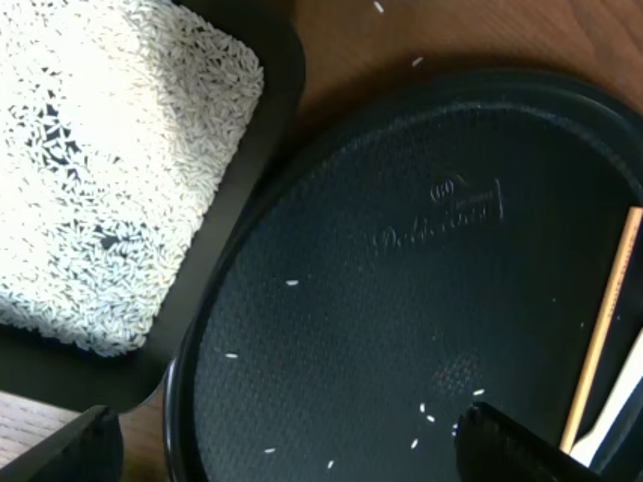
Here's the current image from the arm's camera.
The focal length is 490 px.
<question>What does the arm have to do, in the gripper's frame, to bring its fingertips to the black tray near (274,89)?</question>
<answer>0.008 m left, 0.041 m up, 0.173 m forward</answer>
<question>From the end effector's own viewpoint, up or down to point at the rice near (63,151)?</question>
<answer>Up</answer>
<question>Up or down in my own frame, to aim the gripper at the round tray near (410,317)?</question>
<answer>Down</answer>
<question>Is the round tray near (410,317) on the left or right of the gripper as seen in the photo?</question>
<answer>Right</answer>
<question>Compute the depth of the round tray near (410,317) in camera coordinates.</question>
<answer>0.287 m</answer>
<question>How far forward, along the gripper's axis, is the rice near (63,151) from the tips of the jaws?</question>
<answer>0.143 m</answer>
